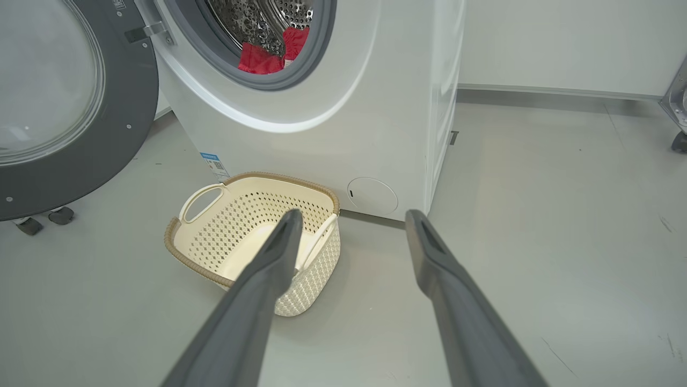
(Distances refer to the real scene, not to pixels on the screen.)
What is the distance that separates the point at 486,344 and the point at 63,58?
61.2 cm

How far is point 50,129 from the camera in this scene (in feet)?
1.247

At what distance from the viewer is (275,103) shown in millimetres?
492

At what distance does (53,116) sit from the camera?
0.381 meters

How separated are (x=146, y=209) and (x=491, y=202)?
942mm

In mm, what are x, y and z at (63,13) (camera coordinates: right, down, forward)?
(-408, -293, 350)

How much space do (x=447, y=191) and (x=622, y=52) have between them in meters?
0.604

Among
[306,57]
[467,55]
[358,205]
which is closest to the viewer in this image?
[306,57]

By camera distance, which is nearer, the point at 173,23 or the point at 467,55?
the point at 173,23

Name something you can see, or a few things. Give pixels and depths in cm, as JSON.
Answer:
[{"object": "clothes", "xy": [260, 58], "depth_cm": 50.4}, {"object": "basket", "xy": [278, 180], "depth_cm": 54.5}, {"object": "washing machine door", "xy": [131, 107], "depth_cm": 45.4}]

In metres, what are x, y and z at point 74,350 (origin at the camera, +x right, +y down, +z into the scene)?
(-0.504, 0.257, 0.465)

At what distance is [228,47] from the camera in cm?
51.8

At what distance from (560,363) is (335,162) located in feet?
1.530

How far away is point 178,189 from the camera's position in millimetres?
834

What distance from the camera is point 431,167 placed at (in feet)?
1.601

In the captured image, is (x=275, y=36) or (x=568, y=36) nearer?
(x=275, y=36)

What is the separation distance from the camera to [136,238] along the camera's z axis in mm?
682

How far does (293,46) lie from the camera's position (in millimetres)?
466
